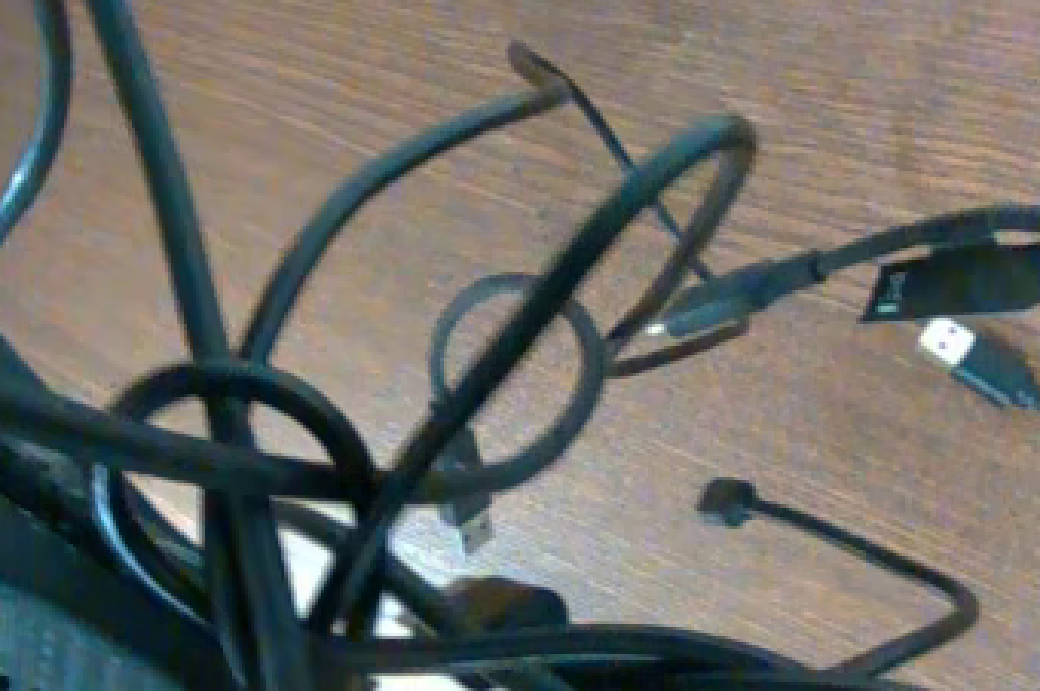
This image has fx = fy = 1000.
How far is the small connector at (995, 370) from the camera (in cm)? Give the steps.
Actual size ≈ 3.5 cm
Opposite edges: (924, 328), (1034, 394)
Apparent size = √((1034 - 924)² + (394 - 328)²) = 128 px
Depth = focal length × actual size / apparent size = 1000 × 3.5 / 128 = 27.3 cm
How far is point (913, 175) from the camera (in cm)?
29.4
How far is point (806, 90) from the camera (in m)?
0.312
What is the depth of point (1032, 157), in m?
0.278
